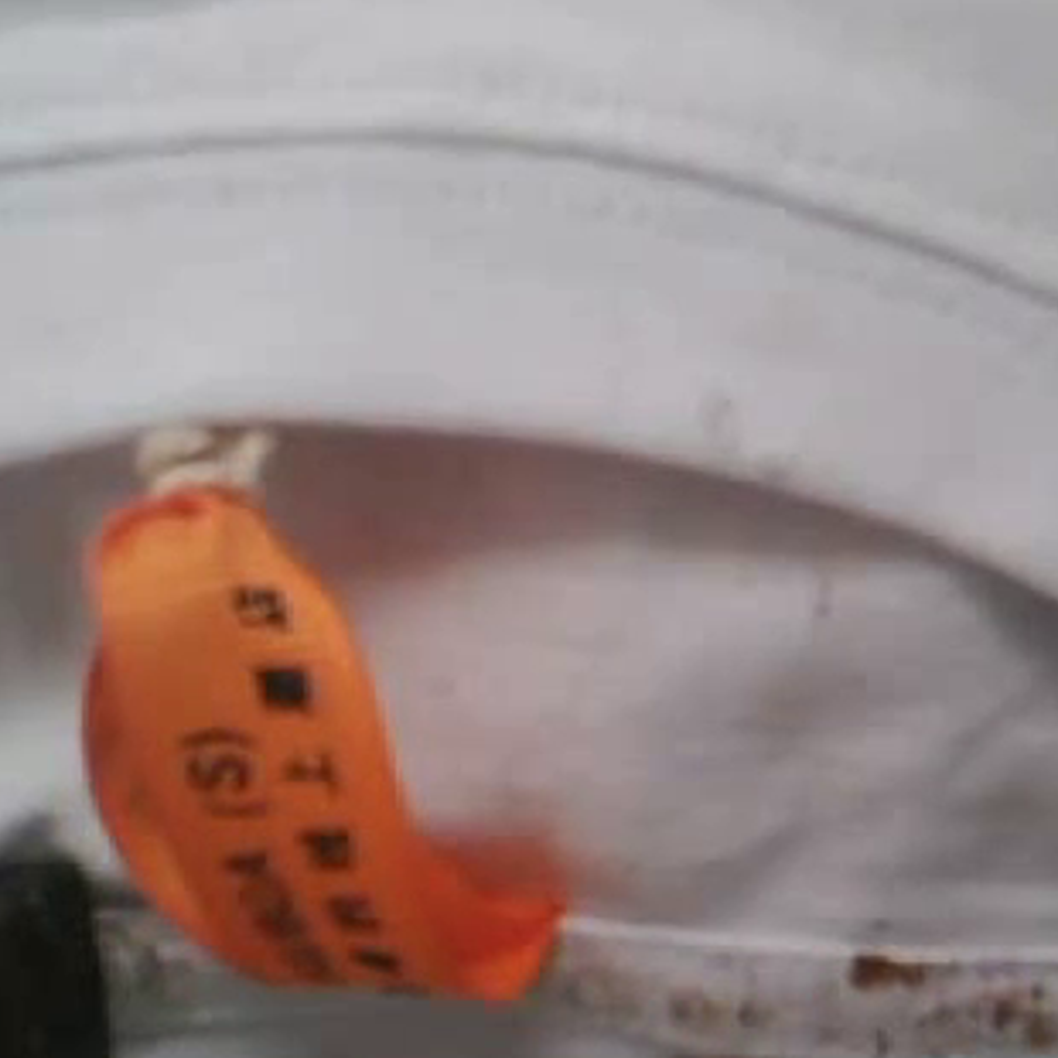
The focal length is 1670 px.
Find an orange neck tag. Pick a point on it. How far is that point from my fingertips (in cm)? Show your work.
Where the fingertips would meet: pixel (774, 990), depth ≈ 12.0 cm
Orange neck tag: pixel (247, 755), depth ≈ 9.4 cm
Forward = object depth − fingertip depth = 9.4 − 12.0 = -2.6 cm
Right of the fingertips ≈ -3.0 cm
Down from the fingertips ≈ -2.0 cm
Straight-line distance = √(forward² + right² + down²) = √((-2.6)² + (-3.0)² + (-2.0)²) = 4.4 cm
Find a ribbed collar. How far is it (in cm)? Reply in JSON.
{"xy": [793, 315], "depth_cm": 10.8}
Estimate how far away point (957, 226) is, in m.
0.109
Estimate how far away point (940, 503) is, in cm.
10.9
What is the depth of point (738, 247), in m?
0.108
